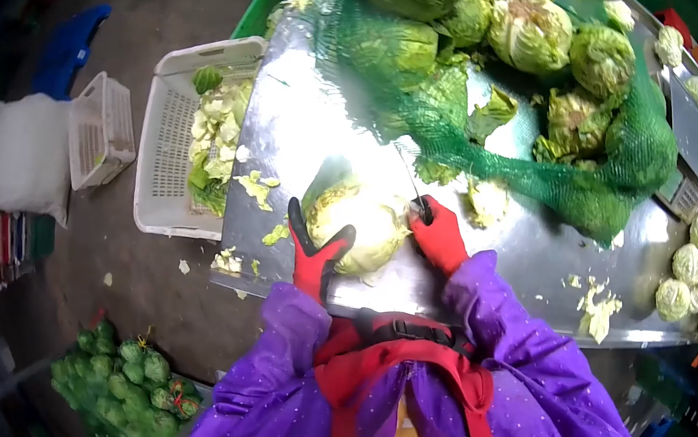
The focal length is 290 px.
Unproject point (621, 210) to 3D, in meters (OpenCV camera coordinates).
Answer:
(0.438, -0.024, 0.314)

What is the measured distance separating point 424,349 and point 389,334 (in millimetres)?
130

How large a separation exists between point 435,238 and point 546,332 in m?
0.211

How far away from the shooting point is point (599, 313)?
44.4cm

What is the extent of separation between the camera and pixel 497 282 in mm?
361

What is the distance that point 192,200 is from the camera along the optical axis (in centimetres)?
96.8

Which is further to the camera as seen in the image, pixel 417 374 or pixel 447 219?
pixel 447 219

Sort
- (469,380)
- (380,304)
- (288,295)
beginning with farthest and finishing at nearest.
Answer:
1. (380,304)
2. (288,295)
3. (469,380)

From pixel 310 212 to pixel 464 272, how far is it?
226 mm

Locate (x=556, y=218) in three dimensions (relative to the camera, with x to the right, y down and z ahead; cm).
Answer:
(40.5, -0.8, 46.4)

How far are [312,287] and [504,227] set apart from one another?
1.153ft

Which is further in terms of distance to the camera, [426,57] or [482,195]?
[482,195]

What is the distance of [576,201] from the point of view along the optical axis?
37.0cm

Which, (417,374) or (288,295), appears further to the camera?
(288,295)

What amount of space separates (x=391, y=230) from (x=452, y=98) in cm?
27.8

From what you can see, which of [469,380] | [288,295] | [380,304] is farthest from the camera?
[380,304]

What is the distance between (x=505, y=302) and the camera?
33.0 cm

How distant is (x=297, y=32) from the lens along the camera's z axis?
0.477 m

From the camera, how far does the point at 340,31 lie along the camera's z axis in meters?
0.370

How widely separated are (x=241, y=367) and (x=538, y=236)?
1.805ft

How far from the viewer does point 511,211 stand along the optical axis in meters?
0.467

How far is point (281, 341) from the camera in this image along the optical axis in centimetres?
33.1

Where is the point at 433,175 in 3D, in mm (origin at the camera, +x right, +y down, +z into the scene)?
(144, -76, 480)
